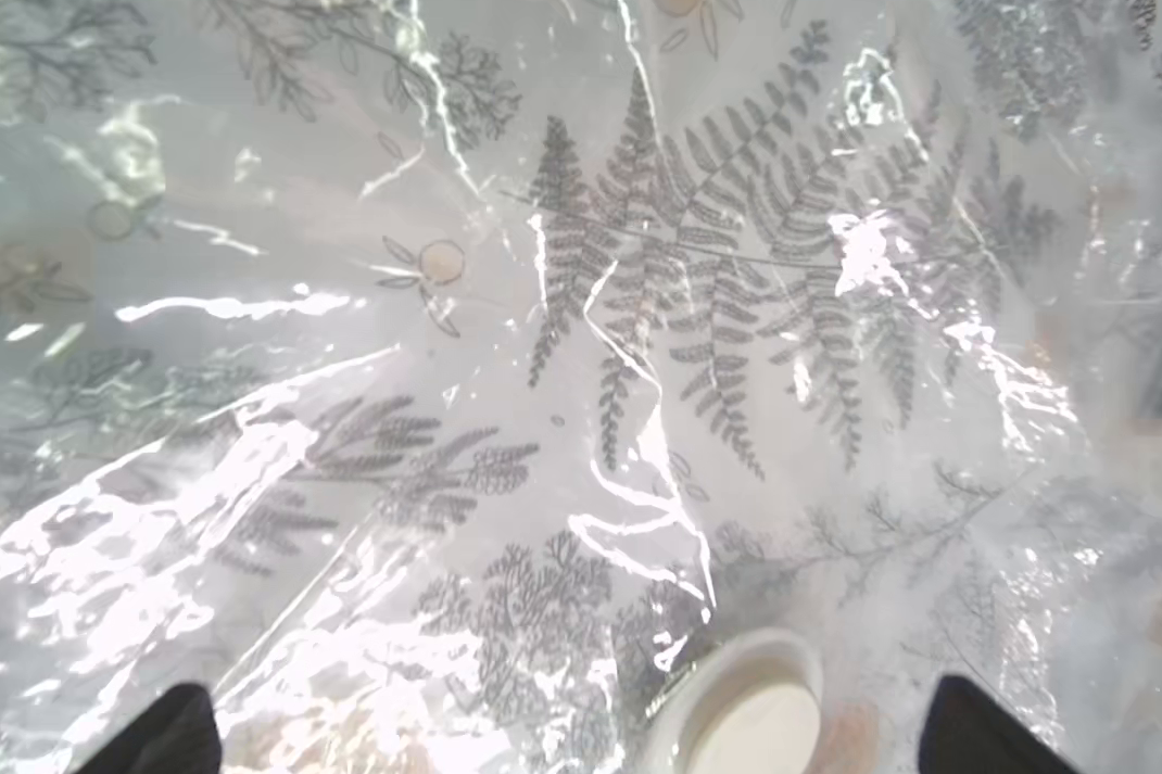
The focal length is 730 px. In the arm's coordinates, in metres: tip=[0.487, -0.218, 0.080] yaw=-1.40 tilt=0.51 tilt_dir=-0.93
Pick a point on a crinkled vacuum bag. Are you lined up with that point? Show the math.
Crinkled vacuum bag: at (341, 189)
Where the gripper would land: (423, 497)
Error right in the picture ~ -0.011 m
Error up in the picture ~ 0.059 m
Picture right, in the arm's axes = (cos(yaw), sin(yaw)) = (cos(-1.40), sin(-1.40)) = (0.170, -0.985)
Picture up, in the arm's axes = (-sin(yaw), cos(yaw)) = (0.985, 0.170)
Move = error right * picture right + error up * picture up = -0.011 * (0.170, -0.985) + 0.059 * (0.985, 0.170) = (0.056, 0.021) m
Target = tip + move = (0.487, -0.218) + (0.056, 0.021) = (0.543, -0.197) m
Length of the move = sqrt(0.056**2 + 0.021**2) = 0.060 m
Lined up (within 0.02 m)? 0.060 >= 0.02, so no
